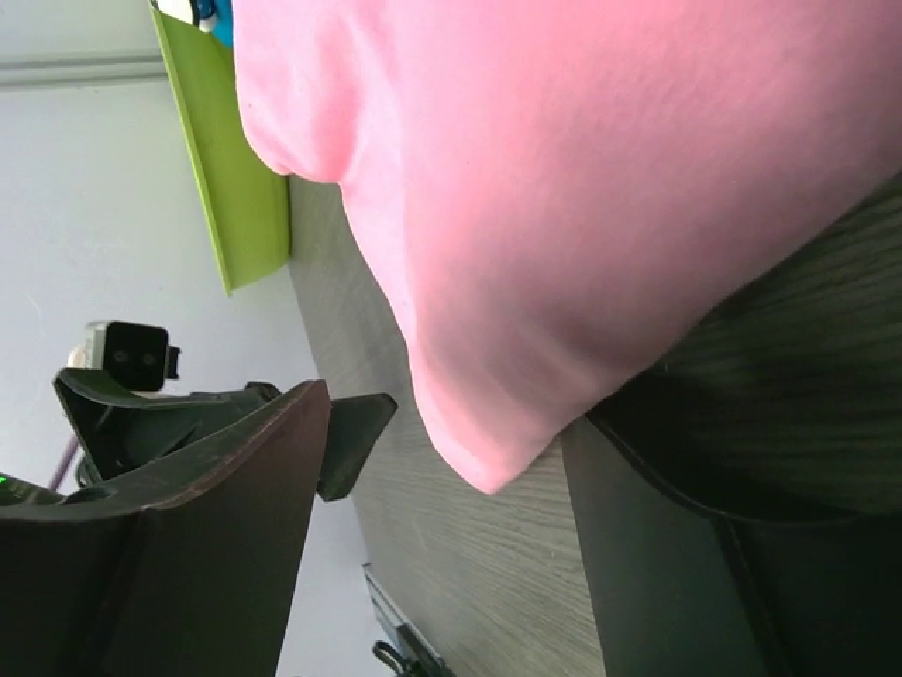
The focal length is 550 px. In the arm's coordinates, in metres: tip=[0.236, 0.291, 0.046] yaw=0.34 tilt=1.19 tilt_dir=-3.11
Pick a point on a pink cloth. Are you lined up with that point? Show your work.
Pink cloth: at (696, 168)
Spot straight below the gripper: (460, 399)
Gap right in the image ~ 0.053 m
Gap up in the image ~ 0.077 m
Image right, in the arm's axes = (cos(yaw), sin(yaw)) = (cos(0.34), sin(0.34)) = (0.943, 0.333)
Image up, in the arm's axes = (-sin(yaw), cos(yaw)) = (-0.333, 0.943)
Move = gap right * image right + gap up * image up = 0.053 * (0.943, 0.333) + 0.077 * (-0.333, 0.943) = (0.024, 0.090) m
Target = tip + move = (0.236, 0.291) + (0.024, 0.090) = (0.260, 0.381) m
Length of the move = sqrt(0.024**2 + 0.090**2) = 0.093 m
Lined up (within 0.02 m)? 0.093 >= 0.02, so no
